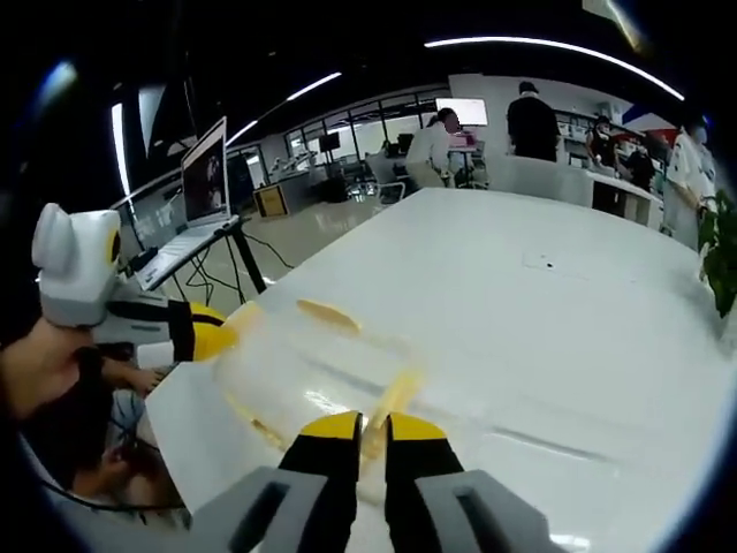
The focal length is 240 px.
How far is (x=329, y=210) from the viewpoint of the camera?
3539mm

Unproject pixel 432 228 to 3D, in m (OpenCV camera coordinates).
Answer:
(0.147, -0.153, 0.545)

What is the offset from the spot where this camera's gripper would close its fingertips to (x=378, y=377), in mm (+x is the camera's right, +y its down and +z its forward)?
(-2, 34, 121)

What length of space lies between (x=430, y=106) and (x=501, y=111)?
1.52 meters

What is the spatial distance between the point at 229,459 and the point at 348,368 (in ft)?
0.58

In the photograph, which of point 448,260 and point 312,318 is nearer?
point 312,318

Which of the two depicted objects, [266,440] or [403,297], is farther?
[403,297]

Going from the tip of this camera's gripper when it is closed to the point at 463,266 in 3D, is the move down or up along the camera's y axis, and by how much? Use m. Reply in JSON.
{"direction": "up", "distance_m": 0.101}

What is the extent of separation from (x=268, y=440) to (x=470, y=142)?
3012mm

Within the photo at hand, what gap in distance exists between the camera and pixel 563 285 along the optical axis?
0.29 meters

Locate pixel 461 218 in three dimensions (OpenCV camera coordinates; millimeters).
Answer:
(235, -194, 574)

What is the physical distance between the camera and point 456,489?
4.7cm

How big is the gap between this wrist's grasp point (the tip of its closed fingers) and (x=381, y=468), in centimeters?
9.9

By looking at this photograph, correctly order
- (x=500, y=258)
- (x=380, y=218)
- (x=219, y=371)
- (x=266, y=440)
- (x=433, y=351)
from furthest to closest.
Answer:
(x=380, y=218) > (x=500, y=258) > (x=219, y=371) > (x=433, y=351) > (x=266, y=440)

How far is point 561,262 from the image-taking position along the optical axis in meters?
0.34

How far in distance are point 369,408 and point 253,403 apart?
0.14 meters

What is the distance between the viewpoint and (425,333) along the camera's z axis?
0.29m

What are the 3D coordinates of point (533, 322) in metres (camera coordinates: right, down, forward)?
(0.209, 0.036, 0.257)

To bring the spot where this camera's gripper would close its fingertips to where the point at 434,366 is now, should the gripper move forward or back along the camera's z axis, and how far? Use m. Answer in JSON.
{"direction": "forward", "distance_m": 0.117}

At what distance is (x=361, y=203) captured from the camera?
11.482 ft

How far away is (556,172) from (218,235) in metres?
1.14

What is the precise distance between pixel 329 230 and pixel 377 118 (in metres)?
3.17

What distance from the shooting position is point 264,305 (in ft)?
1.38

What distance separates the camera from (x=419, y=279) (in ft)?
1.26

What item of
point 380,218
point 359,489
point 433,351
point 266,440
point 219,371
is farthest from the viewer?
point 380,218

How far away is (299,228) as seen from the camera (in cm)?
309.3

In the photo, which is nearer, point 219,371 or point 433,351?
point 433,351
